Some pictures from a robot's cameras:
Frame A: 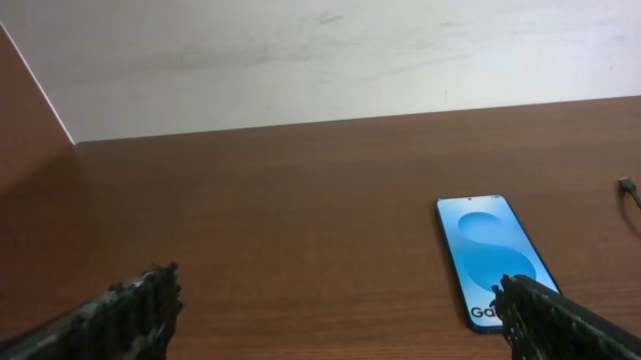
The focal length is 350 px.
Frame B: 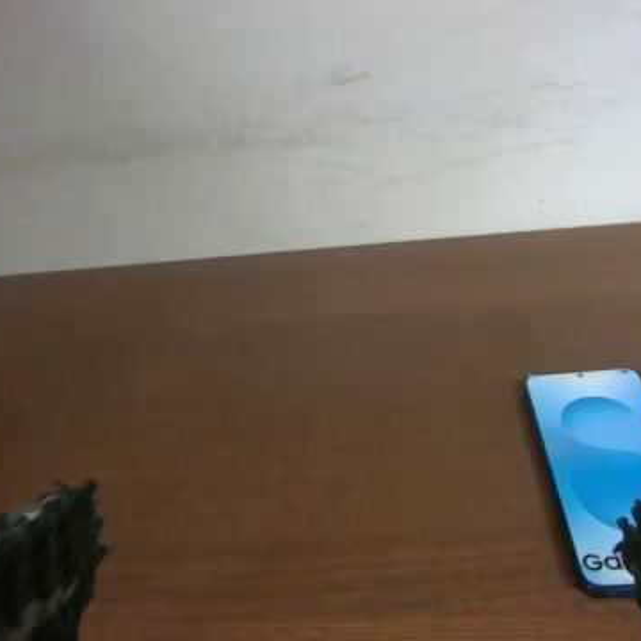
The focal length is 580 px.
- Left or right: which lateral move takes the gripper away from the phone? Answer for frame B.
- left
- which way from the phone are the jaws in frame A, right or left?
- left
